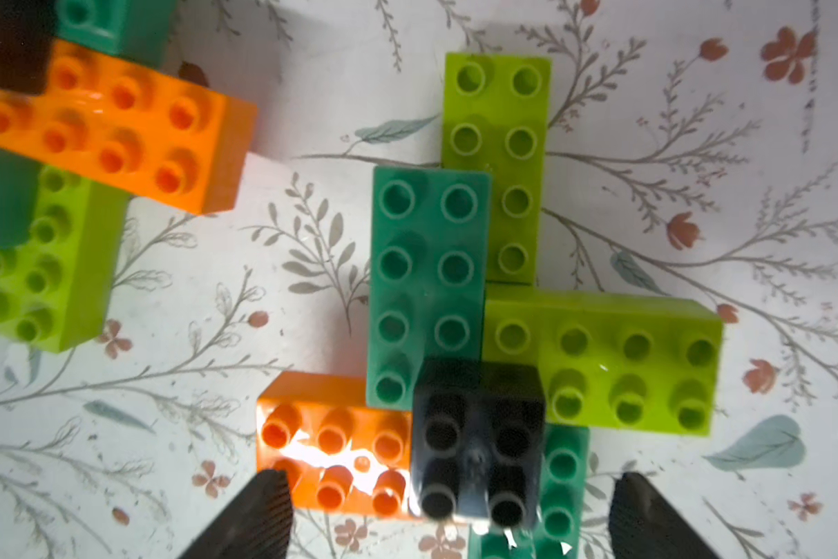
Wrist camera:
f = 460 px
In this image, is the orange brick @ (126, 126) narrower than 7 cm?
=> Yes.
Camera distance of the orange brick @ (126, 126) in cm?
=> 12.7 cm.
